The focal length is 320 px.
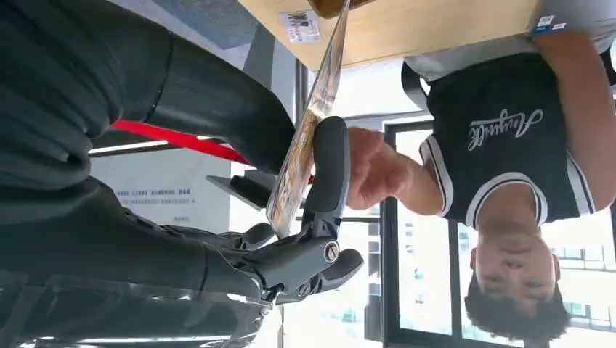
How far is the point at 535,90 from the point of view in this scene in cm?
58.0

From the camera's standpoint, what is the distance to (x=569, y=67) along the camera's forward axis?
0.535 meters

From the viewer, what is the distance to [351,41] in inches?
21.94

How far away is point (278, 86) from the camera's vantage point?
1437 mm

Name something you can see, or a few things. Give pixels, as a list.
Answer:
- thin glossy card (305, 130)

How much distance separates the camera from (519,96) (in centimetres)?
59.1
